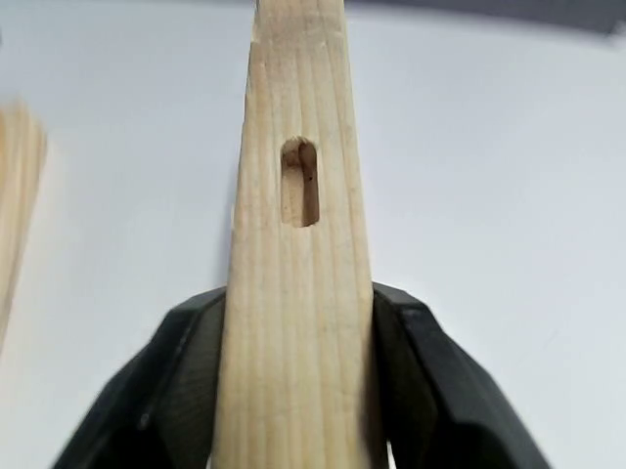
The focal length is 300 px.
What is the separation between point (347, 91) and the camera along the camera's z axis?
0.107m

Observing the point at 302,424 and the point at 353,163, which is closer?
the point at 302,424

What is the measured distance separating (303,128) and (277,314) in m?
0.063

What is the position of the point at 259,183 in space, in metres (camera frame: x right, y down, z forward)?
(-0.016, -0.023, 0.093)

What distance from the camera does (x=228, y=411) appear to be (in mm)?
70

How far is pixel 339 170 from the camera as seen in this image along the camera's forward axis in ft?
0.314

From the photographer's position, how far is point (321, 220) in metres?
0.089

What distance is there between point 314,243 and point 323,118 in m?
0.047

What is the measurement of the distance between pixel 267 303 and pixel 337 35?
0.355ft

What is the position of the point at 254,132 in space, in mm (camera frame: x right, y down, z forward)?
(-18, -42, 100)

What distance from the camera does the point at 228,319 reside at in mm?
79

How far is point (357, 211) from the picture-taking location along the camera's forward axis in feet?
0.298

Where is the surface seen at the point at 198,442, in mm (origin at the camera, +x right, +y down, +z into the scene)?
(-24, 39, 63)

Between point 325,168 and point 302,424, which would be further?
point 325,168

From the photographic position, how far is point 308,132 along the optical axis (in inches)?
3.95

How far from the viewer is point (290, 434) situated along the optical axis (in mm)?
69

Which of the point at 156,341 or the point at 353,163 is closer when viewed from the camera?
the point at 156,341

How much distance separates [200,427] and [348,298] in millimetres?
46

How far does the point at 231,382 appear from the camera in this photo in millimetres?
73

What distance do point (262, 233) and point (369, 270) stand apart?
33mm

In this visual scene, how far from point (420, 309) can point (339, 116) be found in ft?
0.234
